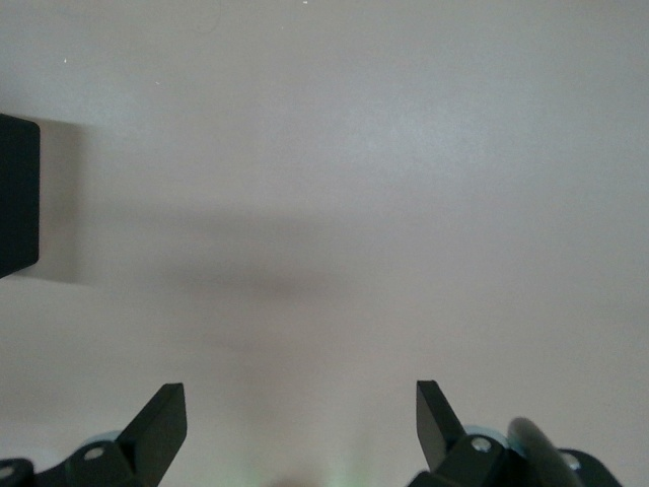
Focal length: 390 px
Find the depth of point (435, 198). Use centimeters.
58.8cm

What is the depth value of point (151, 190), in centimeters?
60.4cm

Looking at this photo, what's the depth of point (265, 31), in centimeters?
55.6cm

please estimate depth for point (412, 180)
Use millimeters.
585mm

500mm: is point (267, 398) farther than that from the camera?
yes

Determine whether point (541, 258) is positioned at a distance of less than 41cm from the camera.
no

